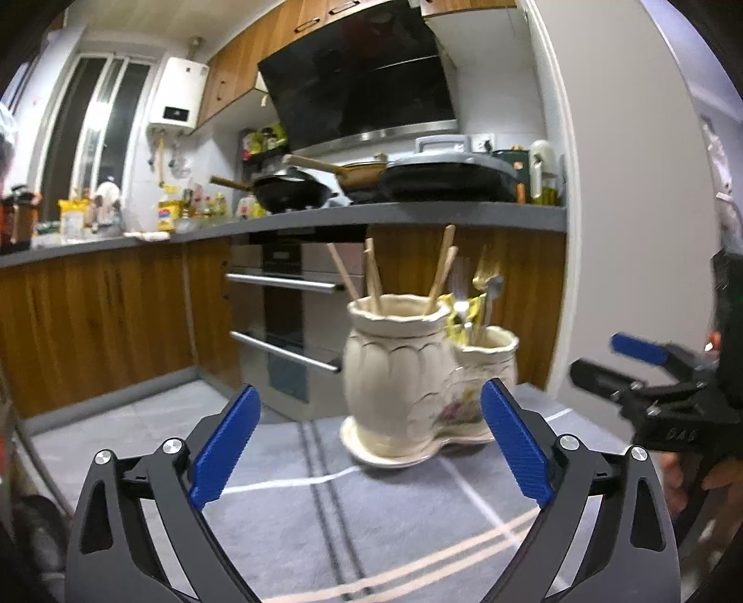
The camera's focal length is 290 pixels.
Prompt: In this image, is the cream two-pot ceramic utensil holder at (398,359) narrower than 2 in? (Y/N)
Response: N

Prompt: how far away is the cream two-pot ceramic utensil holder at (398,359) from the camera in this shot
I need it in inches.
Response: 8.1 in

